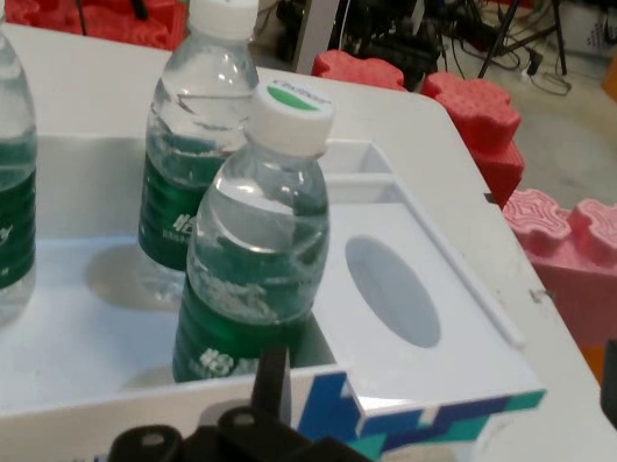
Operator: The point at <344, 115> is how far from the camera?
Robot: 68.2 centimeters
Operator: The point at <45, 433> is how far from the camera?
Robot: 26.7 centimeters
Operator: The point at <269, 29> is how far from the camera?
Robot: 208.5 centimeters
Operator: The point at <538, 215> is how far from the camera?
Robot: 102.2 centimeters
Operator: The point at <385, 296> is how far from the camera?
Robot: 39.6 centimeters
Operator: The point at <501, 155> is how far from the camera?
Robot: 89.6 centimeters
